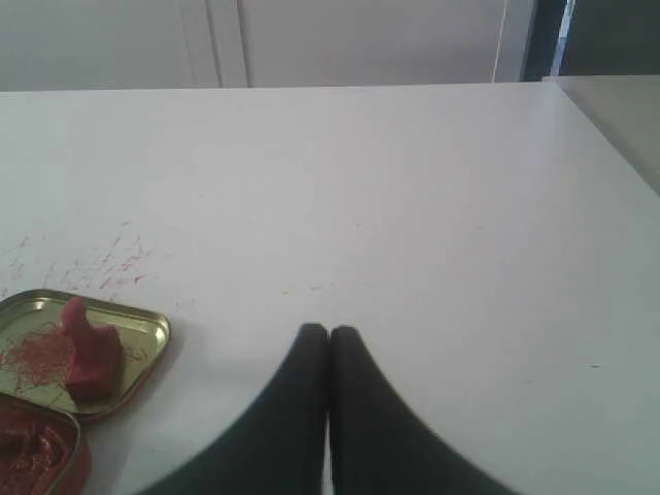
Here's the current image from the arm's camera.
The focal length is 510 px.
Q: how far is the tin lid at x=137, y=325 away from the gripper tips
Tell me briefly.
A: 26.5 cm away.
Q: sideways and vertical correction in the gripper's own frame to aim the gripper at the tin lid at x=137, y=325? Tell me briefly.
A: Move 12.9 cm to the left and 11.2 cm down.
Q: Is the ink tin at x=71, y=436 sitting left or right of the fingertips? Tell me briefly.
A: That's left.
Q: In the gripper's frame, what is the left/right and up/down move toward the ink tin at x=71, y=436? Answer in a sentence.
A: It's 13.7 cm to the left and 12.8 cm down in the gripper's frame.
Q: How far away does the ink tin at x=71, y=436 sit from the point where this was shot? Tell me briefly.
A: That's 27.4 cm.
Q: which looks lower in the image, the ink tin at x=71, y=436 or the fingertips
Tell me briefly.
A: The ink tin at x=71, y=436 is lower in the image.
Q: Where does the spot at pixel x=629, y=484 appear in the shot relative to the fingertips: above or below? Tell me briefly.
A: The spot at pixel x=629, y=484 appears below the fingertips in the shot.
